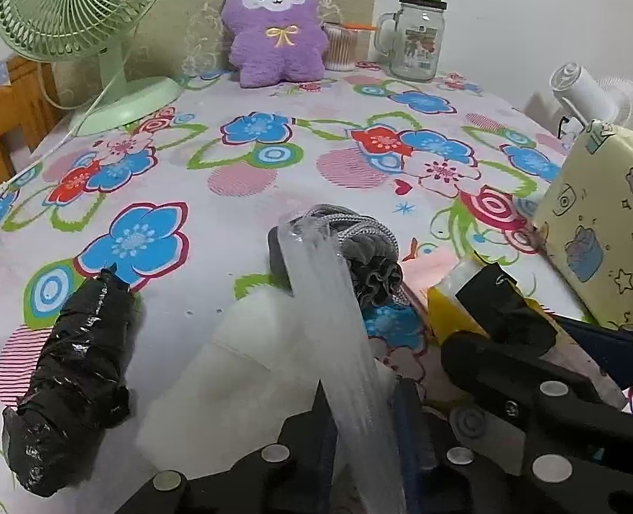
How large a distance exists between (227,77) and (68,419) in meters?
0.522

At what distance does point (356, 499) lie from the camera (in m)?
0.110

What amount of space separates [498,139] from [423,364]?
31.0cm

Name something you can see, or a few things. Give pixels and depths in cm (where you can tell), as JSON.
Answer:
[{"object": "green desk fan", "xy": [87, 8]}, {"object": "glass mug jar", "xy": [418, 36]}, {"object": "purple plush toy", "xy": [272, 27], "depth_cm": 40.7}, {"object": "clear plastic bag", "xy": [341, 329]}]

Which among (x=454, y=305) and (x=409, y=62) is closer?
(x=454, y=305)

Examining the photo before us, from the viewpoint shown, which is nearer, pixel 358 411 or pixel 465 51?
pixel 358 411

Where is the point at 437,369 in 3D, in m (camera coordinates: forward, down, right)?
(0.151, 0.052, 0.055)

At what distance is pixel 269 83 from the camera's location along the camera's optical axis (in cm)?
44.6

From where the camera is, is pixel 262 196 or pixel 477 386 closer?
pixel 477 386

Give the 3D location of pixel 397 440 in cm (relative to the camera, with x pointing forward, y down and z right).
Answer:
(7.9, 4.6, 2.0)

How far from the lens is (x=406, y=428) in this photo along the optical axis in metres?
0.079

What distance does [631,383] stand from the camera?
0.239ft

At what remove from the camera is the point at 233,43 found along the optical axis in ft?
1.397

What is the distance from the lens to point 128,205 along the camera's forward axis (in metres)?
0.249

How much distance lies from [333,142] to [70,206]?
242 millimetres

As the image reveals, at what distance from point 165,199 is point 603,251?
293mm

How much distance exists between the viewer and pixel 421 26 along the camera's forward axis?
436 millimetres

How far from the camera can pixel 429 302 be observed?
0.364ft
